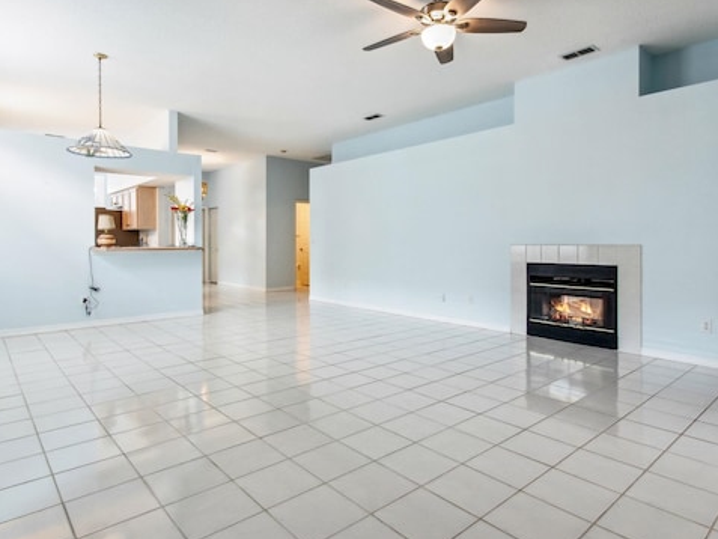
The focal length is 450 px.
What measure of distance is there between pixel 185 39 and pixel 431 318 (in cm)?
457

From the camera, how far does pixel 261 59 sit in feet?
14.9

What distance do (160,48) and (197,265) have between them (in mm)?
3383

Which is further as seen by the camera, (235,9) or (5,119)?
(5,119)

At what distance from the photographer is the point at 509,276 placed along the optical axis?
5.47 m

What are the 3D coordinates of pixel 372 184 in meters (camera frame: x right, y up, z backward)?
(0.22, 1.42, -7.38)

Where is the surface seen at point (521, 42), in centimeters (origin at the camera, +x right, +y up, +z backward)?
(156, 218, -420)

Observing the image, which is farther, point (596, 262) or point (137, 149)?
point (137, 149)

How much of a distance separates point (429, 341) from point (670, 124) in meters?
3.19

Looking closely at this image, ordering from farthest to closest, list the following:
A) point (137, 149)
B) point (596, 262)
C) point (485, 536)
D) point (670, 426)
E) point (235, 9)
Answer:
1. point (137, 149)
2. point (596, 262)
3. point (235, 9)
4. point (670, 426)
5. point (485, 536)

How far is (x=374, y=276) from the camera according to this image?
24.5ft

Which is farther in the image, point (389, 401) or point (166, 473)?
point (389, 401)

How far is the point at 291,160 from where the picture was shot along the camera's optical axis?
10.3 m

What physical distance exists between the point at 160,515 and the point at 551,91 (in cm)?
531

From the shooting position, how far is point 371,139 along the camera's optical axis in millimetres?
7952

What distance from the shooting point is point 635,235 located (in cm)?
443

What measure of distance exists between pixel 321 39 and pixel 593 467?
394cm

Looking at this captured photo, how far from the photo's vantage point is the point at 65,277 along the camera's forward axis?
225 inches

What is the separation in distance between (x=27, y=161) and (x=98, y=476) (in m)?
4.83

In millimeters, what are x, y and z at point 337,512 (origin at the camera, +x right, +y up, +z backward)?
(-89, -1008, -1898)

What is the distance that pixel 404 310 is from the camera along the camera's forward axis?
6919mm

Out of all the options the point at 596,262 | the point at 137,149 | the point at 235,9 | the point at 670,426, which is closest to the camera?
the point at 670,426

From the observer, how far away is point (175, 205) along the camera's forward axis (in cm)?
684
